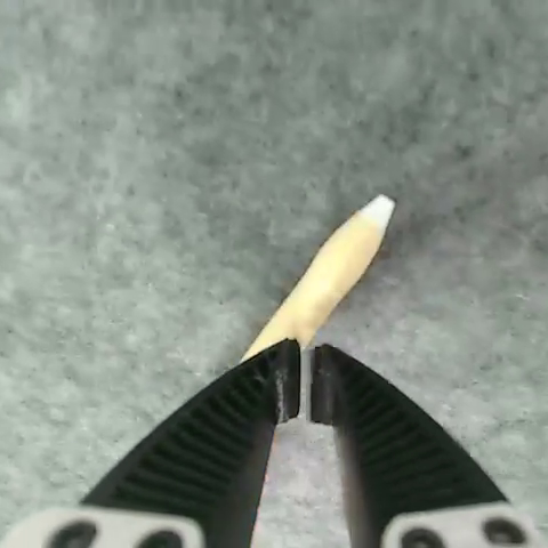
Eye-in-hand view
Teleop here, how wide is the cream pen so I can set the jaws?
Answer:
1.2 cm
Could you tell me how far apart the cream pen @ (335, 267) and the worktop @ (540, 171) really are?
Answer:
5.2 cm
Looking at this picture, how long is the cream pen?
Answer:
4.4 cm
